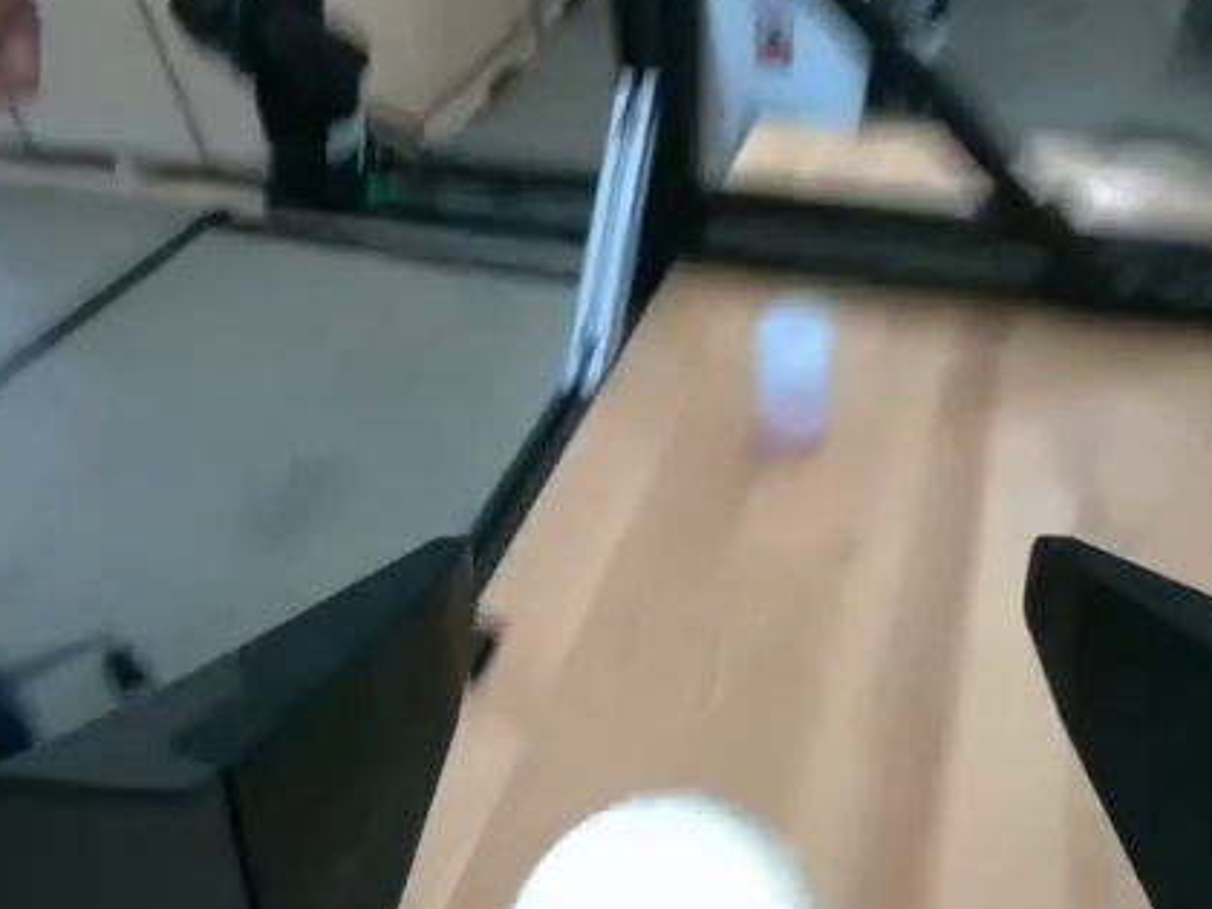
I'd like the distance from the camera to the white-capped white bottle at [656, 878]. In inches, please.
6.4
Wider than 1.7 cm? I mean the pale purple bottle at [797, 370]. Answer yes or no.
yes
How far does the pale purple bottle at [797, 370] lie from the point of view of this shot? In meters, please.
0.395
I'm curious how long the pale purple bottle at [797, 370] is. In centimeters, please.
6.9
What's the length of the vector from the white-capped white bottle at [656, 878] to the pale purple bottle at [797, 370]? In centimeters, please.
25.9
